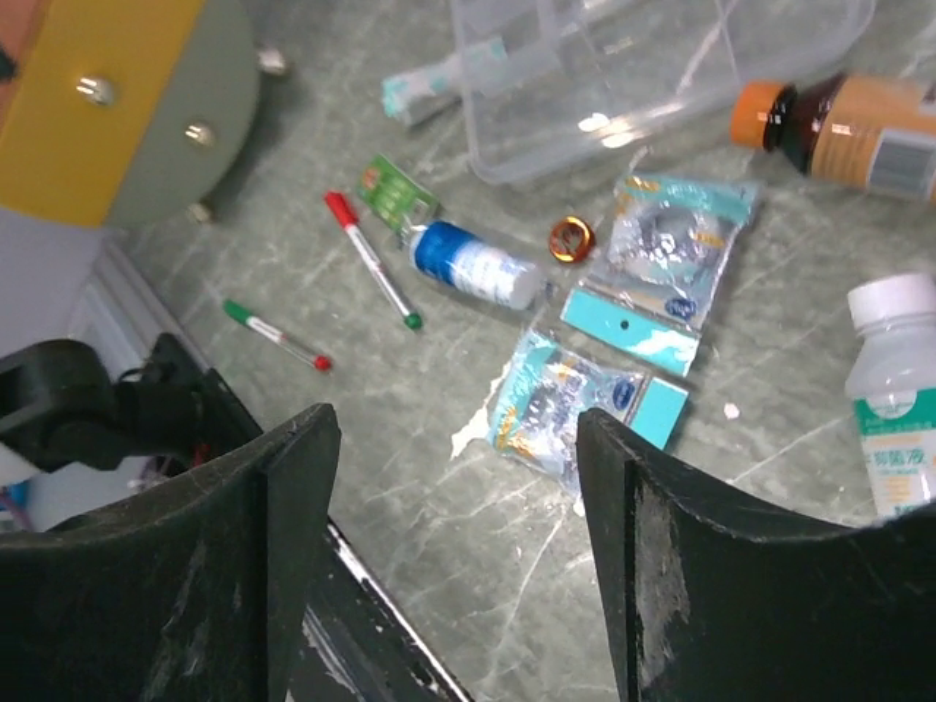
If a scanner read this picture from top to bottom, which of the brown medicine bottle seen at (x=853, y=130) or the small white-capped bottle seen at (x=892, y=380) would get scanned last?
The small white-capped bottle.

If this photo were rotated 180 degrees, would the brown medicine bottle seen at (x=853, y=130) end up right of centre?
No.

